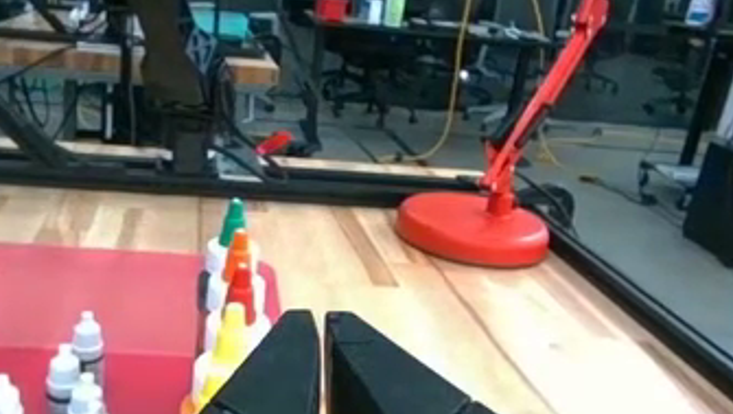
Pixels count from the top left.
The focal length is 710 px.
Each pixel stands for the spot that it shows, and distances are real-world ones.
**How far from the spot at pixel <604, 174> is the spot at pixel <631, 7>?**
97.3 centimeters

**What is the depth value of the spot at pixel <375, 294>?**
58.5 centimeters

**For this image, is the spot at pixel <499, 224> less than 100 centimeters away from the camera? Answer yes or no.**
Yes

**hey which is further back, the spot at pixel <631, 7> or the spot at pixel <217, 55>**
The spot at pixel <631, 7>

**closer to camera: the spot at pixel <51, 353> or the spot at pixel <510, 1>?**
The spot at pixel <51, 353>

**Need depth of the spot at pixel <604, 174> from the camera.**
443.9 centimeters

